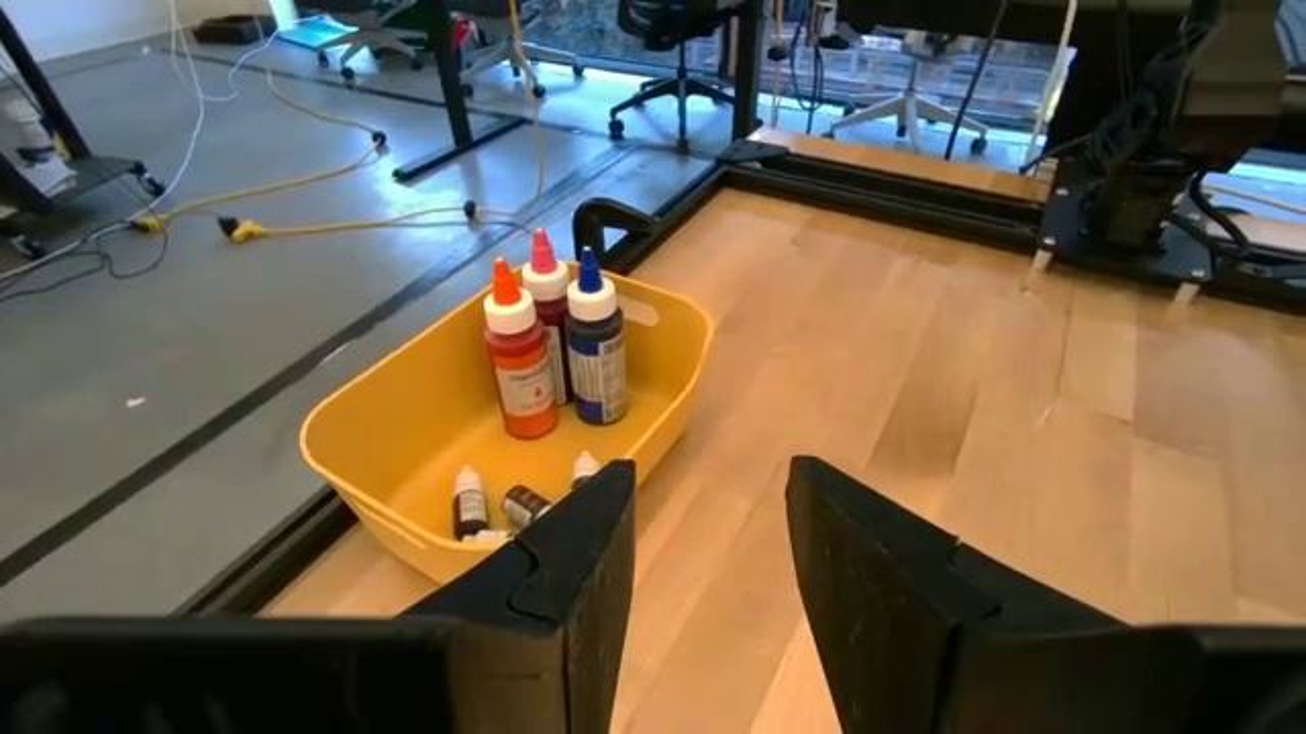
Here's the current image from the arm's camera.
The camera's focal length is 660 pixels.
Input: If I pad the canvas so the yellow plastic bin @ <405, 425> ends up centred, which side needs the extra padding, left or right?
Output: left
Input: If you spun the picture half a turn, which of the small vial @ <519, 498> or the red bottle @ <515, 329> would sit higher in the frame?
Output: the small vial
